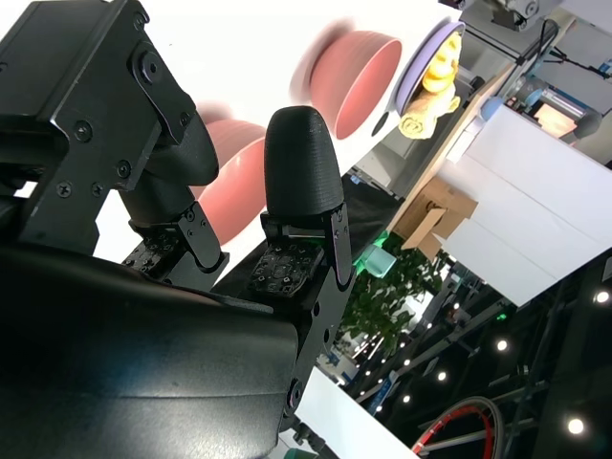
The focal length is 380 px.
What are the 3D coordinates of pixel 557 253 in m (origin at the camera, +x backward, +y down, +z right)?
(-2.047, 0.119, 1.366)

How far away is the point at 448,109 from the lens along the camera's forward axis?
738mm

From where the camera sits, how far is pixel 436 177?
2216 mm

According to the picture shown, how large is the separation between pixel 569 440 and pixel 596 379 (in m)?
0.552

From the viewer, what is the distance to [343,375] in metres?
4.816

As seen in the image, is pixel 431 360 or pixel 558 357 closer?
pixel 558 357

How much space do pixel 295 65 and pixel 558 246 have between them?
2.158m

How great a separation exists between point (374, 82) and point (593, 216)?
194.4cm

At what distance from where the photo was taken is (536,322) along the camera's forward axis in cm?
414.7

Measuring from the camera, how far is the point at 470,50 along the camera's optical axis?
197.9 cm

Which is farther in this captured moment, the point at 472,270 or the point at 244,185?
the point at 472,270

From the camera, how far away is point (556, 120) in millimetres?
2522

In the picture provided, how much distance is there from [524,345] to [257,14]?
4672 mm

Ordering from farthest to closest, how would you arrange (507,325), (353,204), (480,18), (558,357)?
(507,325) → (558,357) → (480,18) → (353,204)

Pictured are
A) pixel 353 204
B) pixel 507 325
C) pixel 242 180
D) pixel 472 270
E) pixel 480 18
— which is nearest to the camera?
pixel 242 180

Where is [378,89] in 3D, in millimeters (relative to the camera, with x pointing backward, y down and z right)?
(-469, -178, 87)

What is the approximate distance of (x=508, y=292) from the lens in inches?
91.23

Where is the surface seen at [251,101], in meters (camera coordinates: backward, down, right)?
(-0.350, -0.121, -0.054)

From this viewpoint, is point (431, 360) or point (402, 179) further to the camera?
point (431, 360)

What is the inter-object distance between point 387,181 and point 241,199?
1.790m

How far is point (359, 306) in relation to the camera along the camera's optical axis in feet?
12.332

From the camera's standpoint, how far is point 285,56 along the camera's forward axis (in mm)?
347

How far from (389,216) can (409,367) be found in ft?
14.120
